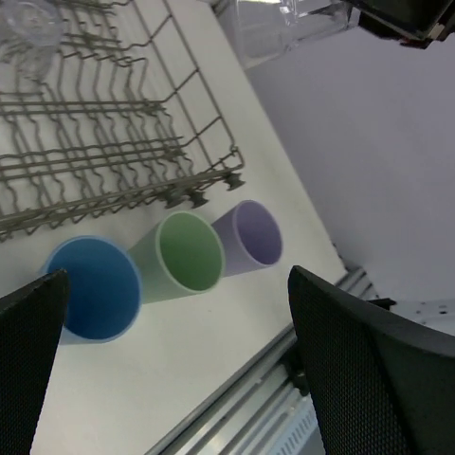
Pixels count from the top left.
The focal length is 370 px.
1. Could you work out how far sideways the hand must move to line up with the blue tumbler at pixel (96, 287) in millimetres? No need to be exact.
left by 78
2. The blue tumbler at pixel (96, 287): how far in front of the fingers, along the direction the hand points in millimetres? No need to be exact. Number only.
104
